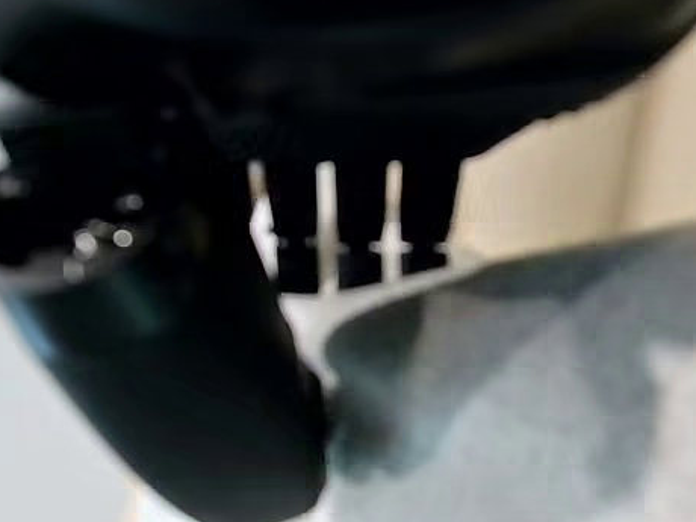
the spot at 634,422 depth: 8 cm
farther item, the spot at 129,205 vs the spot at 507,412: The spot at 507,412
the spot at 241,79 observed depth: 6 cm
